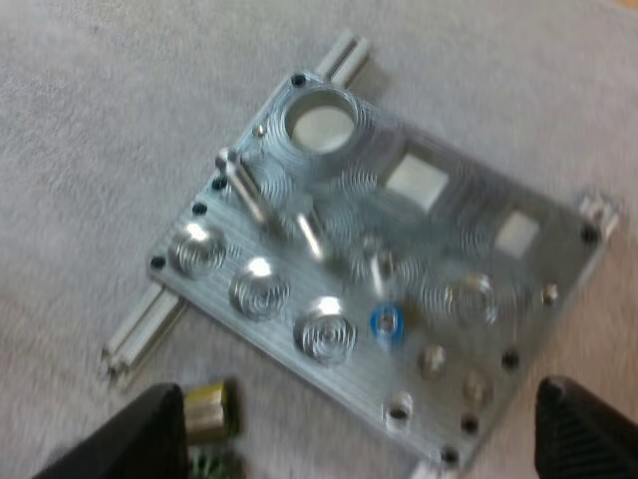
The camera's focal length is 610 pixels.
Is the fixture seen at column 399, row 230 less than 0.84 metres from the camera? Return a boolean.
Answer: true
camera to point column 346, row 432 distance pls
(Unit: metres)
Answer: That's 0.404 metres.
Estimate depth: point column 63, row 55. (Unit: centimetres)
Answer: The camera is 51.4 centimetres from point column 63, row 55.
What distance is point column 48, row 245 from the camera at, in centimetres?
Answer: The depth is 47.0 centimetres.
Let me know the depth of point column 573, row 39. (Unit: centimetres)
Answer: That's 46.0 centimetres.
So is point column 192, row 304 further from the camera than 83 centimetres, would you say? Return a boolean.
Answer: false
